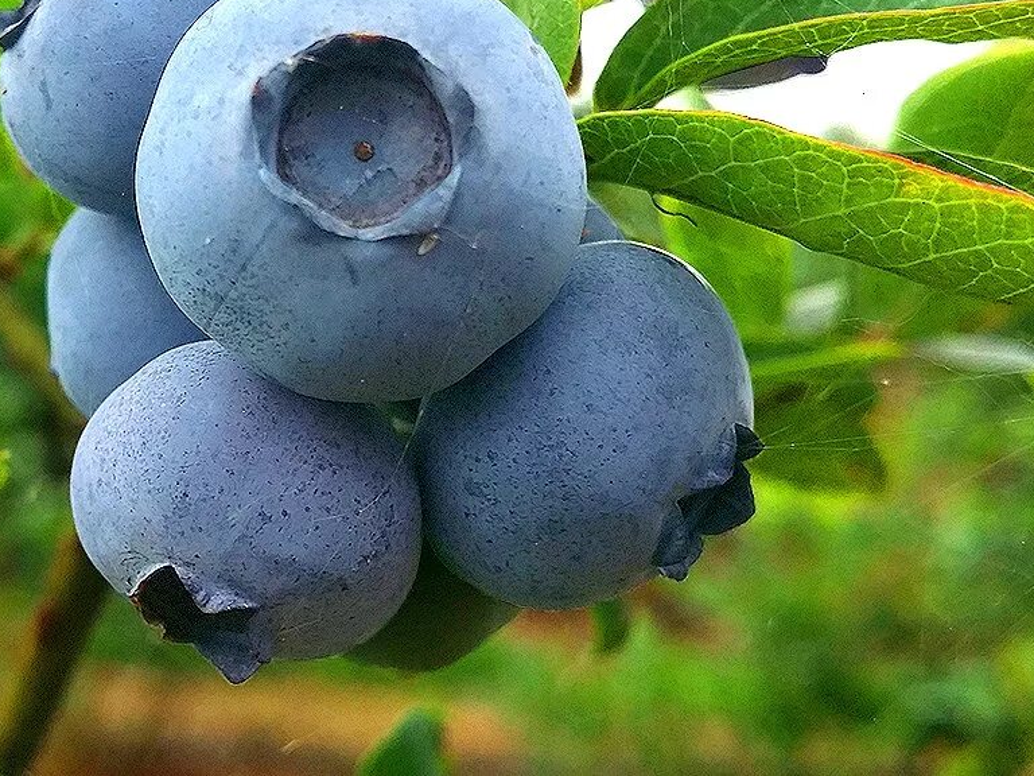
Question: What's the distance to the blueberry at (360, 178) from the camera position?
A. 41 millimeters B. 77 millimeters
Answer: B

